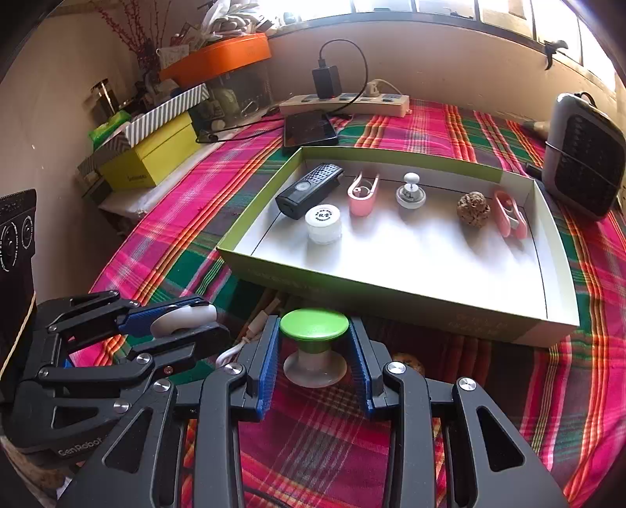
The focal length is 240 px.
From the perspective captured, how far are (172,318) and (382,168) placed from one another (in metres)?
0.212

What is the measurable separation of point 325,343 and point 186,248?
188 millimetres

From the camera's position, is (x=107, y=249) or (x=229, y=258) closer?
(x=229, y=258)

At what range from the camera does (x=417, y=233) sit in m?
0.175

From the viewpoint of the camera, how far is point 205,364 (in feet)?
0.475

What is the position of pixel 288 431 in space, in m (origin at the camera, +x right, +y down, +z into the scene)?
(-0.013, 0.094, 0.110)

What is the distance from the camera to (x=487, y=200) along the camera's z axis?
0.179 m

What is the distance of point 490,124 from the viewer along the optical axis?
297 mm

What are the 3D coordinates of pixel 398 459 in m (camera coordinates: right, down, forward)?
(0.022, 0.050, 0.042)

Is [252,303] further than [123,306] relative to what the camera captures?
Yes

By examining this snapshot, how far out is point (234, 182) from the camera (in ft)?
0.944

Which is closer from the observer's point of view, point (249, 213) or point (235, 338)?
point (235, 338)

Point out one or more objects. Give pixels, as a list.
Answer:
- white cable (250, 336)
- brown nut (409, 364)

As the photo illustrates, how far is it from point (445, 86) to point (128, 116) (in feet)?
2.473

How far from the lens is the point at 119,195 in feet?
1.392

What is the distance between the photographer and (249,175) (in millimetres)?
288

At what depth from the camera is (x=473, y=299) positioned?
0.132m

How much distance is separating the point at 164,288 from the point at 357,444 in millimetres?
205
